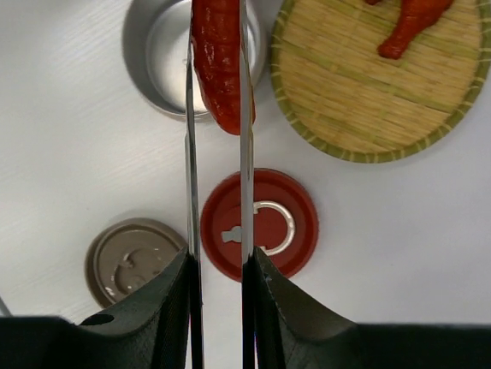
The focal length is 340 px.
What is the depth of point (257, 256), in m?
0.130
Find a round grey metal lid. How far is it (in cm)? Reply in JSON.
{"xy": [132, 252], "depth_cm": 35.5}
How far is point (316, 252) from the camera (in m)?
0.341
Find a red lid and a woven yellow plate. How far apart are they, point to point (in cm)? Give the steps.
Red lid: pixel (286, 216), depth: about 32.1 cm
Woven yellow plate: pixel (365, 107), depth: about 29.6 cm
Difference in the image plane: about 11.8 cm
Depth difference = 32.1 - 29.6 = 2.5 cm
Distance = sqrt(difference in the image plane^2 + depth difference^2) = sqrt(11.8^2 + 2.5^2) = 12.1 cm
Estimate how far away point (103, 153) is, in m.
0.340
